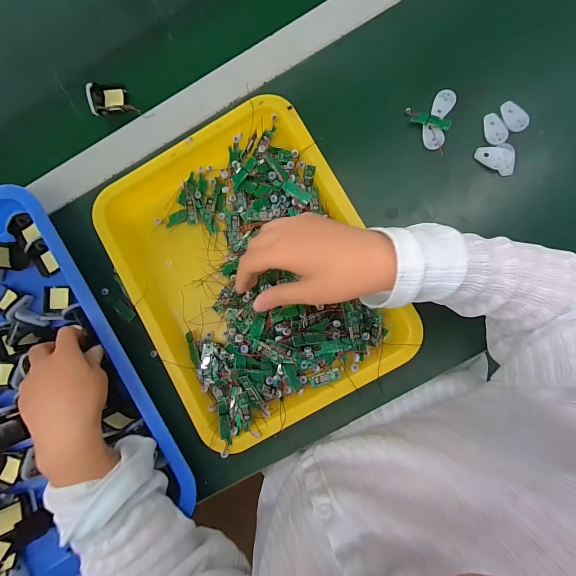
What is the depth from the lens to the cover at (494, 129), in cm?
34.9
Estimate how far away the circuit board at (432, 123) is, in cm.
35.4
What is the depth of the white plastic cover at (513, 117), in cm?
34.8
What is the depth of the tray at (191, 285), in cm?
34.7
